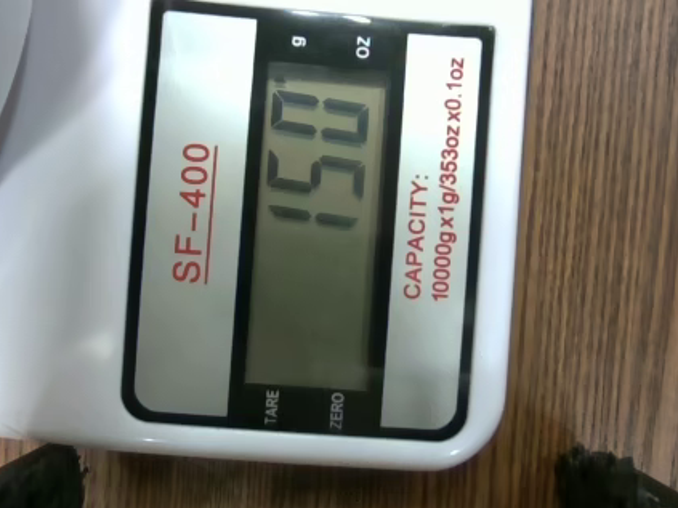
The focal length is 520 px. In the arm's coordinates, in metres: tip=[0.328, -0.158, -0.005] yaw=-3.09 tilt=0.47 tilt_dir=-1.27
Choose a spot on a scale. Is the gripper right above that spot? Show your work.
Scale: at (215, 282)
Going straight down, the gripper lands at: (335, 460)
Error right in the picture ≈ -0.017 m
Error up in the picture ≈ 0.035 m
Picture right, in the arm's axes = (cos(yaw), sin(yaw)) = (cos(-3.09), sin(-3.09)) = (-0.999, -0.052)
Picture up, in the arm's axes = (-sin(yaw), cos(yaw)) = (0.052, -0.999)
Move = error right × picture right + error up × picture up = -0.017 × (-0.999, -0.052) + 0.035 × (0.052, -0.999) = (0.019, -0.034) m
New position = tip + move = (0.328, -0.158) + (0.019, -0.034) = (0.347, -0.192) m
Length of the move = √(0.019² + (-0.034)²) = 0.039 m
Lined up (within 0.02 m)? 0.039 ≥ 0.02, so no
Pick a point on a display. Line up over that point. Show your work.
Display: at (314, 241)
Going straight down, the gripper lands at: (335, 460)
Error right in the picture ≈ -0.001 m
Error up in the picture ≈ 0.042 m
Picture right, in the arm's axes = (cos(yaw), sin(yaw)) = (cos(-3.09), sin(-3.09)) = (-0.999, -0.052)
Picture up, in the arm's axes = (-sin(yaw), cos(yaw)) = (0.052, -0.999)
Move = error right × picture right + error up × picture up = -0.001 × (-0.999, -0.052) + 0.042 × (0.052, -0.999) = (0.003, -0.042) m
New position = tip + move = (0.328, -0.158) + (0.003, -0.042) = (0.331, -0.200) m
Length of the move = √(0.003² + (-0.042)²) = 0.042 m
Lined up already (within 0.02 m)? 0.042 ≥ 0.02, so no
